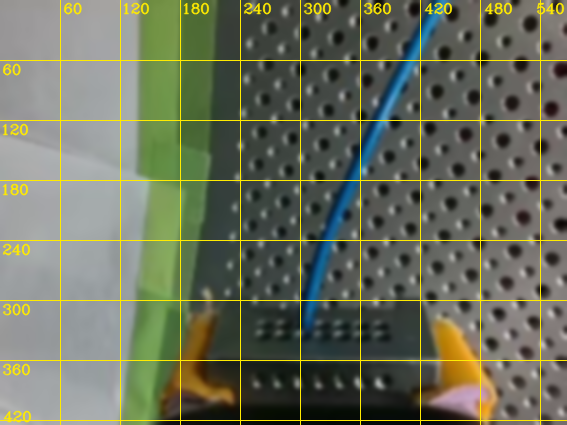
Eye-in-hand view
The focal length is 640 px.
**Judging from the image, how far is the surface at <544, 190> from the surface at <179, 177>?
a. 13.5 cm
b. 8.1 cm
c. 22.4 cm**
c

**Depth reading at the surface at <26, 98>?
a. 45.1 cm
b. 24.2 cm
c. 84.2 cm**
a

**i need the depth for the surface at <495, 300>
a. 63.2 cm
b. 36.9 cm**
b

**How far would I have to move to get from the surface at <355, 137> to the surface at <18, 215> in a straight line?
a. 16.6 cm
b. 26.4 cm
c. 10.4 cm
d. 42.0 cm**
b

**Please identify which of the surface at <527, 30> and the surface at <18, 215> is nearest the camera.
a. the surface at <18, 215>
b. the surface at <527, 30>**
b

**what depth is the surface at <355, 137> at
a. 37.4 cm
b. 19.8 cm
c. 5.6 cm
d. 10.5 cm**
a

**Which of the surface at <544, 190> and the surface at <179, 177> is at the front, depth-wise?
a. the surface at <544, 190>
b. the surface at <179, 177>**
a

